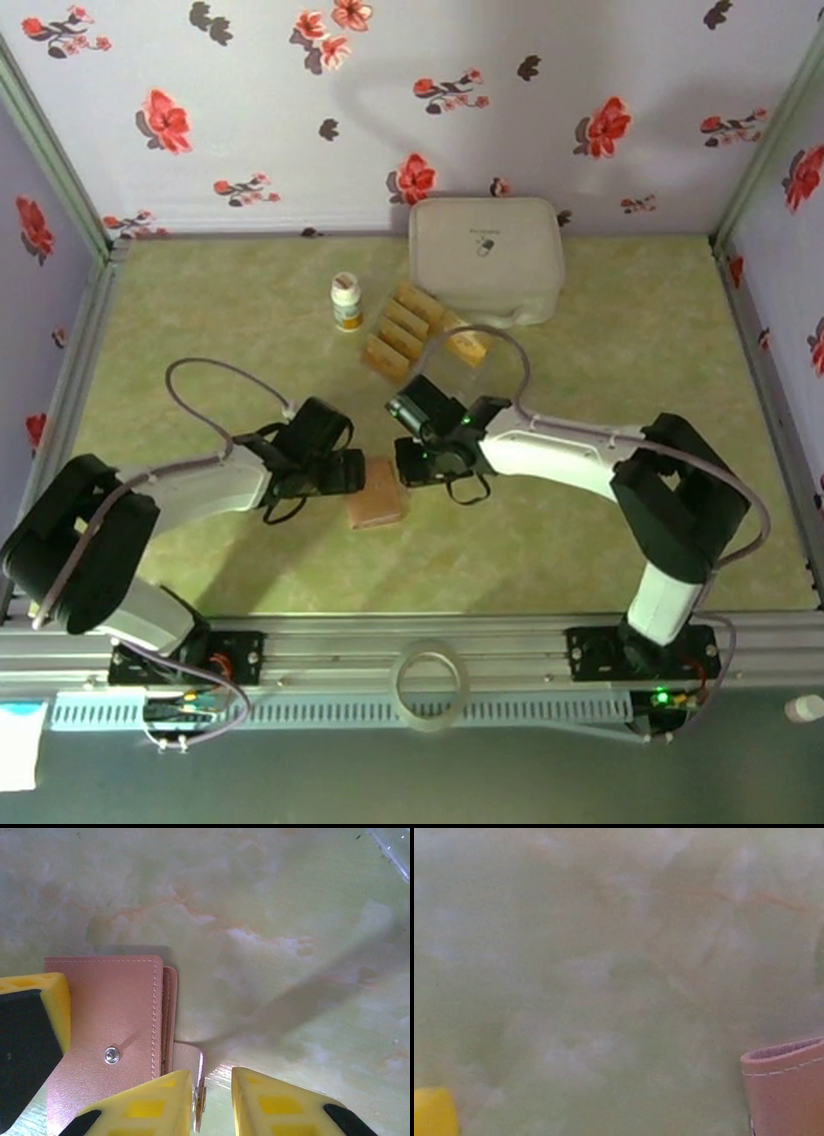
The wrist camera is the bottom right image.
gripper to the card holder at <811, 1122>: go left or go right? Answer in JSON. -> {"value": "right"}
